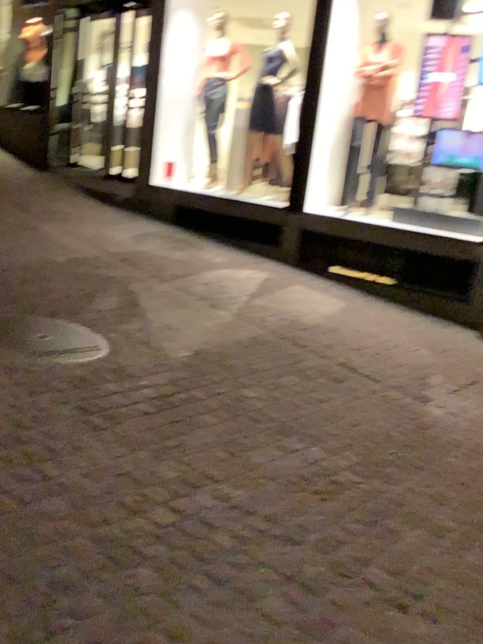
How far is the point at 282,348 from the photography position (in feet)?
16.0

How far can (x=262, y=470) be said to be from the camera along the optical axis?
308 cm

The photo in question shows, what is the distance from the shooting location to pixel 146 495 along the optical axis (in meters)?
2.63

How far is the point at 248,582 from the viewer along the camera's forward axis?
2287mm

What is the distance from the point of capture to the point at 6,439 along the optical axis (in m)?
2.76

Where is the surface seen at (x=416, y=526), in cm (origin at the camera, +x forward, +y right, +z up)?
(295, 68, -80)

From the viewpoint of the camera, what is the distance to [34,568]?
6.84 ft

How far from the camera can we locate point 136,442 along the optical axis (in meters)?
3.04

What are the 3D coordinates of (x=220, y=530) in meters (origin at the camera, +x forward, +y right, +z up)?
(2.54, -0.07, -0.70)

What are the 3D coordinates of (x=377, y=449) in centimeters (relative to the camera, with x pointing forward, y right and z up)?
(362, 66, -62)

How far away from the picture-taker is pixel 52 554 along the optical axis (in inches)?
85.2

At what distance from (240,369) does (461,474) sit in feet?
4.40

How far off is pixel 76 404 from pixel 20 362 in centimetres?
47

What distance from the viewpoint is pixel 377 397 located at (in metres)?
4.42
